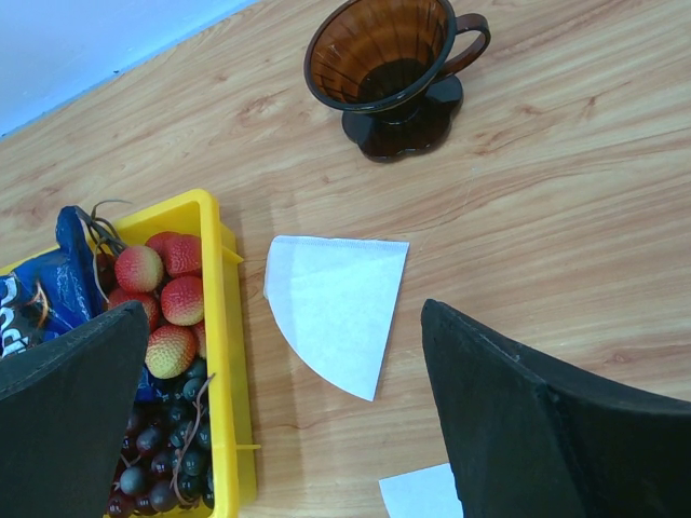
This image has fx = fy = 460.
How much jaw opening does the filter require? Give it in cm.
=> A gripper closing on the filter needs an opening of about 10.0 centimeters.
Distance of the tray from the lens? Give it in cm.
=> The camera's distance to the tray comes out to 32.5 centimeters.
